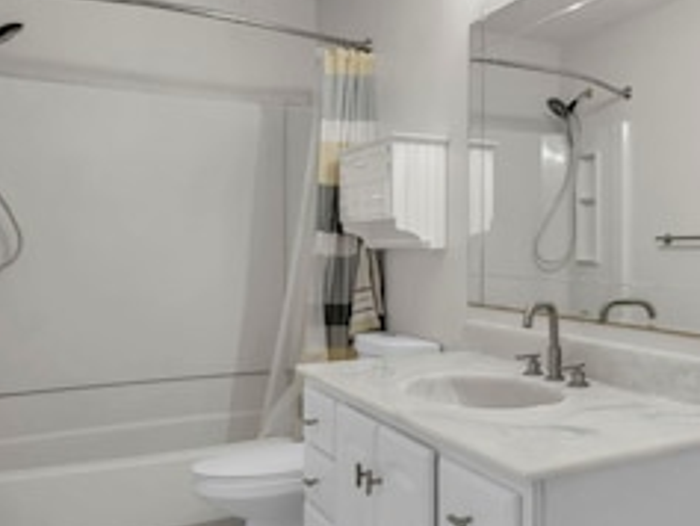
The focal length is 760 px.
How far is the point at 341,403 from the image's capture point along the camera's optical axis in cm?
183

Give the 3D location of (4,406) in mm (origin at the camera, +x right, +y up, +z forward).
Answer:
(-1278, -560, 3410)

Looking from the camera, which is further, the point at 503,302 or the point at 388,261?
the point at 388,261

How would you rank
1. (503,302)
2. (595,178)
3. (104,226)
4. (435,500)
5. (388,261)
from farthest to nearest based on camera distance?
(104,226) > (388,261) > (503,302) > (595,178) > (435,500)

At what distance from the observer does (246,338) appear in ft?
12.1

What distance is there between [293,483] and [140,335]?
4.51 ft

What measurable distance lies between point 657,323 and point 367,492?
714 millimetres

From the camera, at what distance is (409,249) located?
2751 mm

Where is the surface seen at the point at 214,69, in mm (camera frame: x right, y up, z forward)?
(-542, 853, 3572)

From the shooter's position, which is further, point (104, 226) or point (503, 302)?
point (104, 226)

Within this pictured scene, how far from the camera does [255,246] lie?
368 cm

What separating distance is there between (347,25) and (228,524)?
2060 millimetres

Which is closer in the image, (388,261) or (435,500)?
(435,500)

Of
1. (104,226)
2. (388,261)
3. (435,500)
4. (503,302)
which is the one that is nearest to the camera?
(435,500)

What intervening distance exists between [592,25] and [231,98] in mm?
2185

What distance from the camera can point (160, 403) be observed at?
3.59 m

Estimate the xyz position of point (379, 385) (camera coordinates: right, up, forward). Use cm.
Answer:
(9, -28, 178)

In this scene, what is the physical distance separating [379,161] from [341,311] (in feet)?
2.13

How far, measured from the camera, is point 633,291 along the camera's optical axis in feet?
5.21

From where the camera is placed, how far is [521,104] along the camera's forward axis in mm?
2007

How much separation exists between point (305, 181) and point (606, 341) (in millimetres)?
1992

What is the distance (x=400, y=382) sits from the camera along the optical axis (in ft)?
5.99

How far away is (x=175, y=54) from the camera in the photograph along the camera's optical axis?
353 cm
